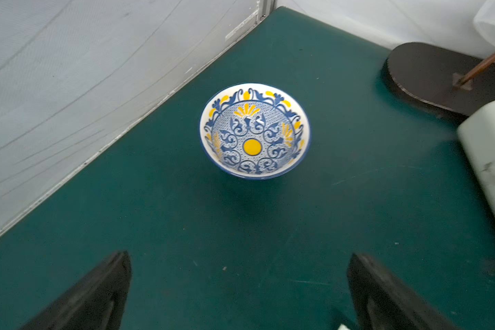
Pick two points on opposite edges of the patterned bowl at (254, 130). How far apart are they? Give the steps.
Actual size ≈ 11.9 cm
Edge pixels: (199, 131), (310, 131)
Apparent size = 310 - 199 = 111 px
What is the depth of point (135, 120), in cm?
35.6
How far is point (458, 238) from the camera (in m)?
0.246
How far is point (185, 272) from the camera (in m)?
0.220
